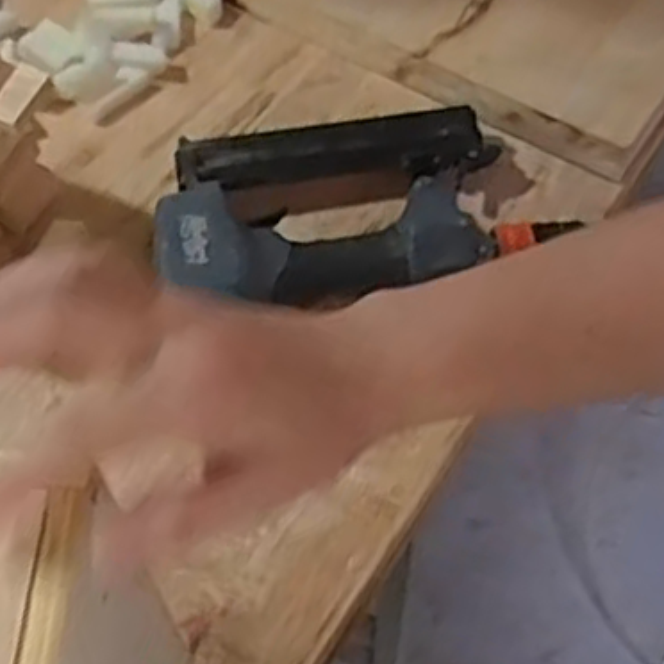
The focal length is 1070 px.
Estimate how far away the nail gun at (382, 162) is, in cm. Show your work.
Edges: (161, 276), (580, 223)
Physical size ≈ 27.7 cm
Apparent size = √((580 − 161)² + (276 − 223)²) = 422 px
Distance = focal length × physical size / apparent size = 1070 × 27.7 / 422 = 70.2 cm
